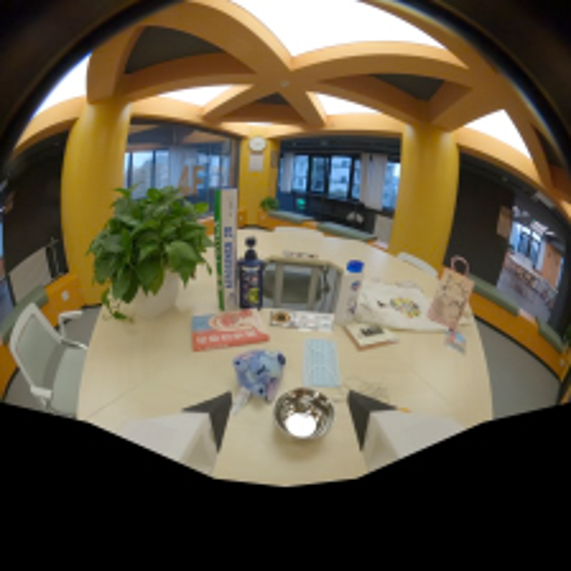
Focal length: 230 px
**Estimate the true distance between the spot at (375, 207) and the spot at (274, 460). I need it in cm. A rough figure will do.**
490 cm

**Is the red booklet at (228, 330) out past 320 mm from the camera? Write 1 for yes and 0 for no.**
1

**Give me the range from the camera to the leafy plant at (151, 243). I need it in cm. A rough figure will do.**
45 cm

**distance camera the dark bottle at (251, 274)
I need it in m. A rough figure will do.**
0.66 m

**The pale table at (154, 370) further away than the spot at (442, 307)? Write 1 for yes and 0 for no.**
0

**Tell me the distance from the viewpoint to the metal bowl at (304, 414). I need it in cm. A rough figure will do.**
38 cm

